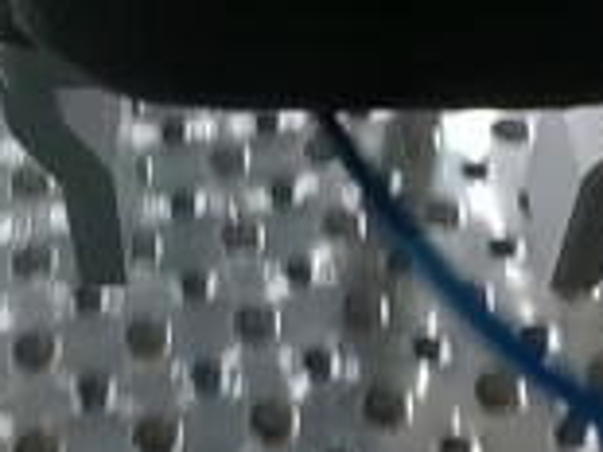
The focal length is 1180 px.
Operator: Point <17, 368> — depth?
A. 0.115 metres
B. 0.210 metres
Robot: B. 0.210 metres
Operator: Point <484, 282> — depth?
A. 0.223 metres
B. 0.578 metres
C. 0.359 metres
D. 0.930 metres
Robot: A. 0.223 metres
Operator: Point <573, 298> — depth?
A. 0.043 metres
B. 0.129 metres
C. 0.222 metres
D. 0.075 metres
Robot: C. 0.222 metres
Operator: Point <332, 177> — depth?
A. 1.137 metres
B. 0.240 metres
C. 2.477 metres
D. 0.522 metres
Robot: B. 0.240 metres
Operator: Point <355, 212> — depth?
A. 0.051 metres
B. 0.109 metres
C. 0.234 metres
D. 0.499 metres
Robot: C. 0.234 metres
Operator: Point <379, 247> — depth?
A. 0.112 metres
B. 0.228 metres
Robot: B. 0.228 metres
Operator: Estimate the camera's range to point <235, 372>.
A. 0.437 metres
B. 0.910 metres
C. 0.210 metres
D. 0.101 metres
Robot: C. 0.210 metres
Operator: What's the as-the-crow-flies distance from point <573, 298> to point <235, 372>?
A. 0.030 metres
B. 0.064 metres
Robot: B. 0.064 metres
